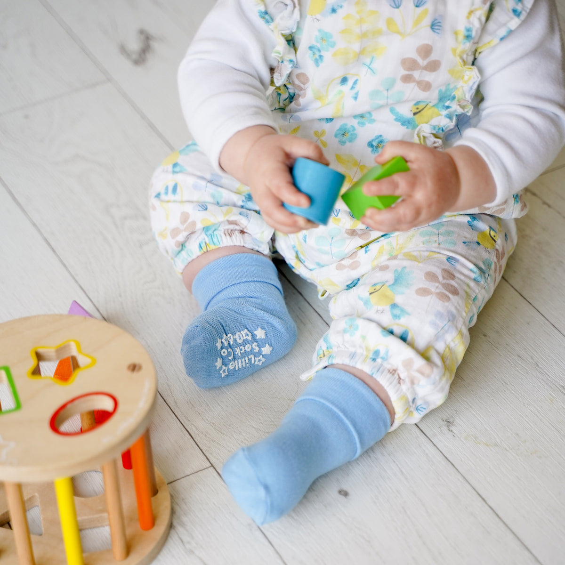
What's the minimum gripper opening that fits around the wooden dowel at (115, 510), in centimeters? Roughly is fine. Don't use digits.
One centimetre
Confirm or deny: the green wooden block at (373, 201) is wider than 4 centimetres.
No
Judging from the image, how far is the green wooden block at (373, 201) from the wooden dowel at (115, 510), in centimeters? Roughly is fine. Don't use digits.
Twenty-seven centimetres
